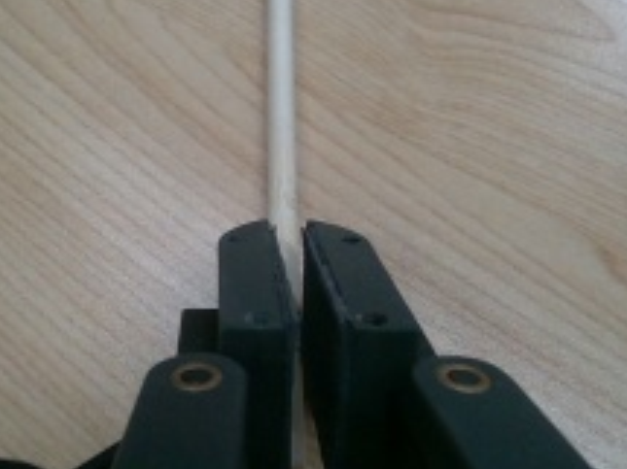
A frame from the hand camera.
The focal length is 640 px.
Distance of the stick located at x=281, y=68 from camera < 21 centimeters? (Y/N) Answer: Y
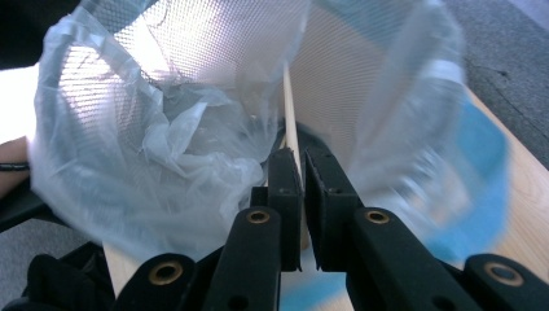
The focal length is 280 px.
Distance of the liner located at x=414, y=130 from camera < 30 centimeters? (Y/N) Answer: Y
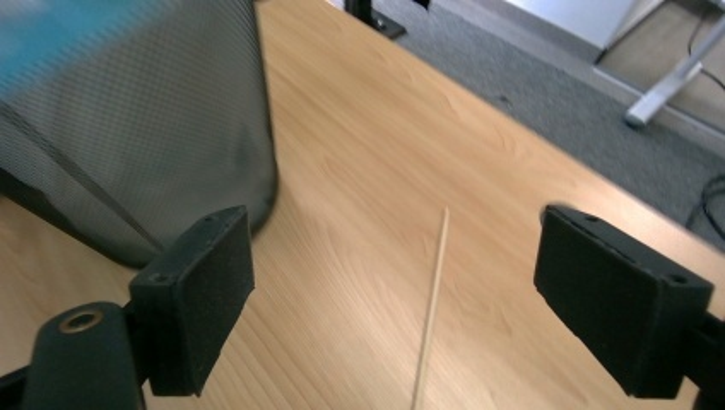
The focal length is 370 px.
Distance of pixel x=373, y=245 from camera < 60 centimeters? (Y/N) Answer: Y
